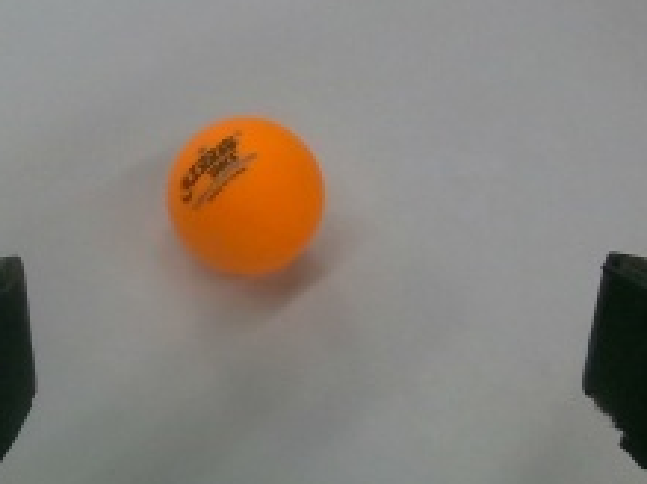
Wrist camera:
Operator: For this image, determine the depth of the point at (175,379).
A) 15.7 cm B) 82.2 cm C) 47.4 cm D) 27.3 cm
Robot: A
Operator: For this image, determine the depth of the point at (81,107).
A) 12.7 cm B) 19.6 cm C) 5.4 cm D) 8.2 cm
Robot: B
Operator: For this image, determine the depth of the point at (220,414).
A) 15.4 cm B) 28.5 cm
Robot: A
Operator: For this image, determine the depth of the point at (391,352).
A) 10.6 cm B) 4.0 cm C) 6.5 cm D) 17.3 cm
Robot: D
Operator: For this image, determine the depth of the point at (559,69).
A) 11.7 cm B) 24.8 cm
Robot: B
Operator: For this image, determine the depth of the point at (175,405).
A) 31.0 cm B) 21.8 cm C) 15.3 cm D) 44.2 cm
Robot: C
